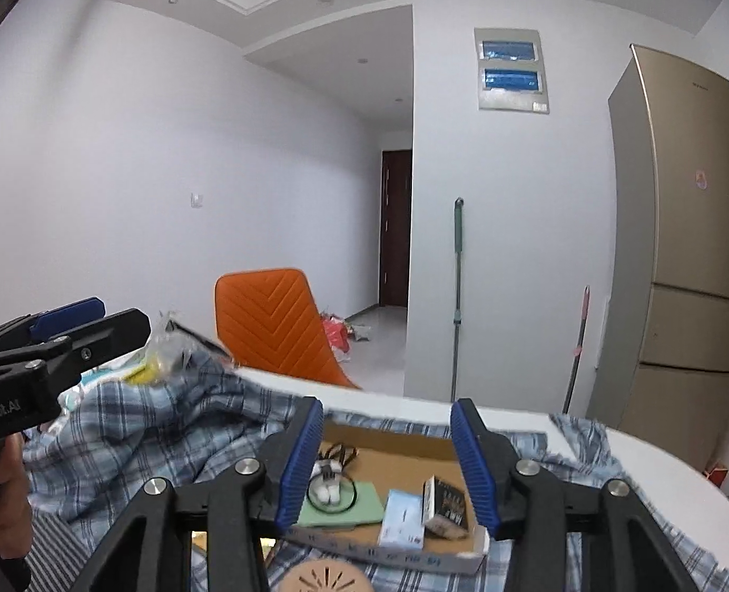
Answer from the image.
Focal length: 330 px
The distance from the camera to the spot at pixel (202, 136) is 167.0 cm.
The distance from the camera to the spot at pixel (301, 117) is 253.3 cm.
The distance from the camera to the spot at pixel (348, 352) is 286.9 cm.
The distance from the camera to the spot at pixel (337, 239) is 339.2 cm.
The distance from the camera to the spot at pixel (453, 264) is 142.2 cm.
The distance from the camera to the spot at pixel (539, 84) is 108.9 cm.
